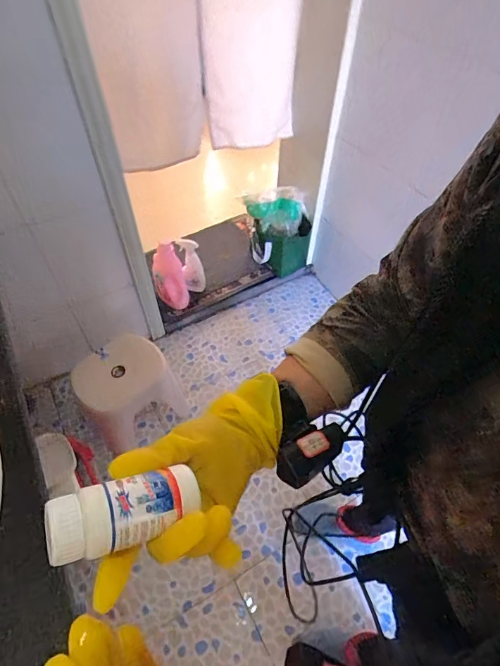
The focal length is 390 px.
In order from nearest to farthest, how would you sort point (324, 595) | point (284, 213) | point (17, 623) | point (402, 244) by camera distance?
point (402, 244)
point (17, 623)
point (324, 595)
point (284, 213)

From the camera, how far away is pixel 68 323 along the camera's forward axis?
129.7 cm

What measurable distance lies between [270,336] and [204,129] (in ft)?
2.58

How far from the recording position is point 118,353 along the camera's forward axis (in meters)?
1.17

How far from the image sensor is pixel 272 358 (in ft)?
4.92

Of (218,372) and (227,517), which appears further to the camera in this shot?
(218,372)

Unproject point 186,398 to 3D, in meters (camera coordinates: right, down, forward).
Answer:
(-0.223, 0.231, 1.373)

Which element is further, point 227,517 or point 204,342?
point 204,342

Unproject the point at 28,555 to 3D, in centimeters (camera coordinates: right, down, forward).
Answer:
(-26.8, 27.0, 47.5)

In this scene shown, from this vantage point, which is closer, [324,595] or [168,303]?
[324,595]

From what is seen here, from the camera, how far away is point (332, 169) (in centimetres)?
140.4

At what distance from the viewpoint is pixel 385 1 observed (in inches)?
43.16

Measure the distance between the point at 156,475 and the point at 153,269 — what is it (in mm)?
1288

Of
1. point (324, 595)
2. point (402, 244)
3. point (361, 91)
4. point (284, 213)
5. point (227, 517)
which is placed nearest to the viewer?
point (227, 517)

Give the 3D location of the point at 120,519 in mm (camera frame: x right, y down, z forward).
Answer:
(-78, 113, 238)

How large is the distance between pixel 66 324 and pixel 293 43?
1.21 metres

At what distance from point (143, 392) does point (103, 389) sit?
115 millimetres

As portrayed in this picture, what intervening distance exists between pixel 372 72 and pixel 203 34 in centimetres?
53.1

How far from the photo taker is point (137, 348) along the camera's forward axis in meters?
1.20

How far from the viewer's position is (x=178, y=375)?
1425 mm

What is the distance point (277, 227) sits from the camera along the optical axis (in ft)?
4.96

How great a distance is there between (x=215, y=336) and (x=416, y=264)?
1.25m

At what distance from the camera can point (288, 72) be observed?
1.35 meters
